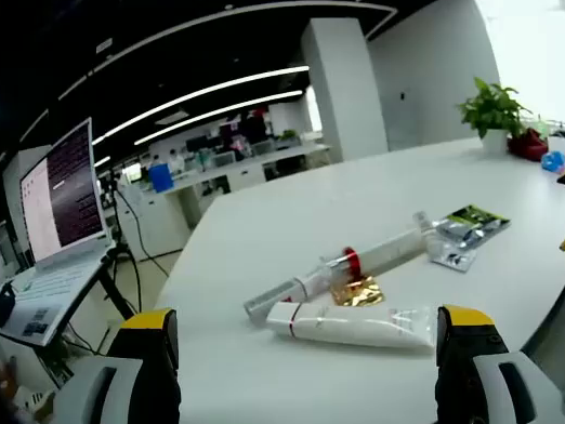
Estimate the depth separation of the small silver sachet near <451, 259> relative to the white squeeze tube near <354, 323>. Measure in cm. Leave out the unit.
6
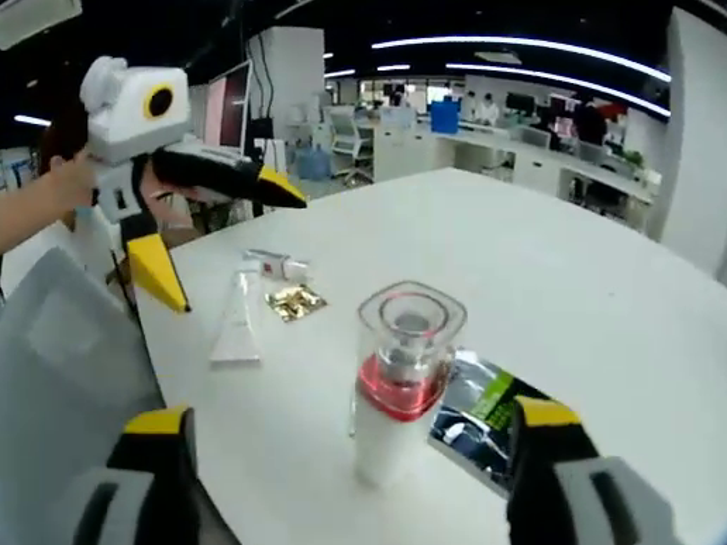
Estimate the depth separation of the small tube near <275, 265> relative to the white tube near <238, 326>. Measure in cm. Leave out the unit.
12
